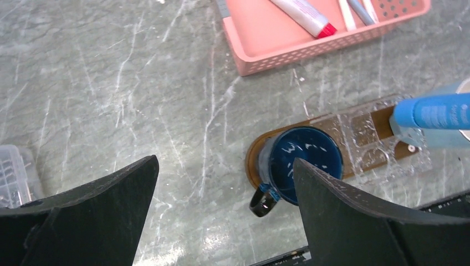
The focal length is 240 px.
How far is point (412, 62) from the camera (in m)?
0.422
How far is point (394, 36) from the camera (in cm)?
42.3
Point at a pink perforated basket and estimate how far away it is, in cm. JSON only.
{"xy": [270, 42], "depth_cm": 39.1}
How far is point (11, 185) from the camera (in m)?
0.293
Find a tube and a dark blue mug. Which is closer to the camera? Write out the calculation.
Tube: pixel (439, 112), depth ≈ 19.2 cm
Dark blue mug: pixel (302, 142), depth ≈ 31.2 cm
Comparison: 19.2 < 31.2
Closer to the camera: tube
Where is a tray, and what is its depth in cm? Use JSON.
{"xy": [372, 149], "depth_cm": 28.1}
